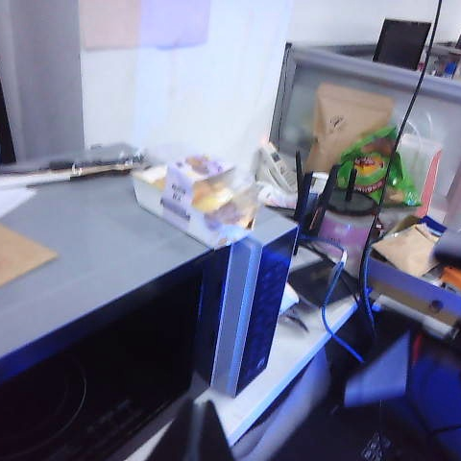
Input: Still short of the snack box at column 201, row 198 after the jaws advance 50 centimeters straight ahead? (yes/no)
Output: no
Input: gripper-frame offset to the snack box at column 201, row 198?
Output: 3.5 centimeters to the left; 10.4 centimeters down; 33.5 centimeters forward
